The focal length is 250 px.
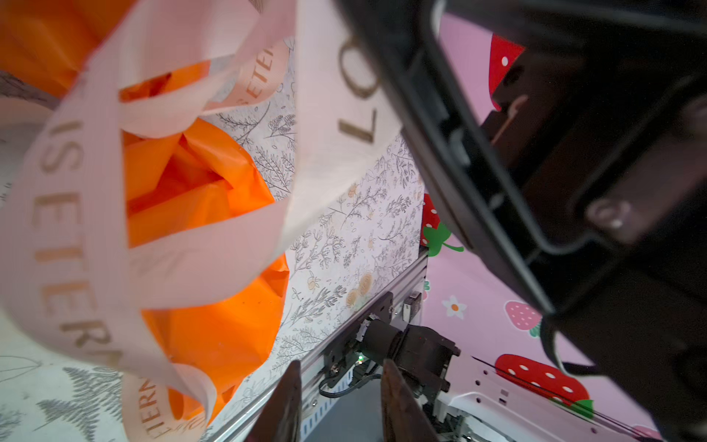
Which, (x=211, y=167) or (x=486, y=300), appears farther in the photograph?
(x=486, y=300)

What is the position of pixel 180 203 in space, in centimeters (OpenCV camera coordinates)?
(-7.4, -1.2, 11.4)

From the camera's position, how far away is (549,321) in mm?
62

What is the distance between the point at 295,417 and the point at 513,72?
13.1 cm

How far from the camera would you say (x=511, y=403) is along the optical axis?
0.983ft

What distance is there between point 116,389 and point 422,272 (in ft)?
2.011

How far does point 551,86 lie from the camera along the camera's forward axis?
0.218 feet

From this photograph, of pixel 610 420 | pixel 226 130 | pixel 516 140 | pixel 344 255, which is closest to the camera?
pixel 516 140

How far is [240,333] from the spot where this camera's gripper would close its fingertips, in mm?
111

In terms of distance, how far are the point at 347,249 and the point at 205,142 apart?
25.2 cm

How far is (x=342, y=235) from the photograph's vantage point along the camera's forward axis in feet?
1.146

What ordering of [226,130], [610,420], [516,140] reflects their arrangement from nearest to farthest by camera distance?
[516,140] → [226,130] → [610,420]

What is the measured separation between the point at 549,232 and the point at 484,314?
25.99 inches

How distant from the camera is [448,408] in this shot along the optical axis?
1.071ft

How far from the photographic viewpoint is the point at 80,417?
6.34 inches

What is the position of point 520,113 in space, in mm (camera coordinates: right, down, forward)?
(52, -32, 71)

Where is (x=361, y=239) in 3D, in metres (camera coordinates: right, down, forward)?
(0.030, 0.012, 0.393)

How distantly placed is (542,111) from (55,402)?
0.906 feet

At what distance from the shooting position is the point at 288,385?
0.079 meters

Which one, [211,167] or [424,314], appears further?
[424,314]

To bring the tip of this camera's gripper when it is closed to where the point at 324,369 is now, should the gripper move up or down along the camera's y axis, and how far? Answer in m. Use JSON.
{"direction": "down", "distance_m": 0.143}

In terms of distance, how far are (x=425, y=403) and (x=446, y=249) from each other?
350mm

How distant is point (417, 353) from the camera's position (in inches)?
14.00

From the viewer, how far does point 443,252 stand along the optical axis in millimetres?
640

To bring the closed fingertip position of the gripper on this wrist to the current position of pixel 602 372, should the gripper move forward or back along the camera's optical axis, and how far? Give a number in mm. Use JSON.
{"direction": "back", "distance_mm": 42}

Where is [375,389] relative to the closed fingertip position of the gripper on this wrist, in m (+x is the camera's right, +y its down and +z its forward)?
(0.073, 0.274, 0.454)

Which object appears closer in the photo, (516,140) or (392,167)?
(516,140)
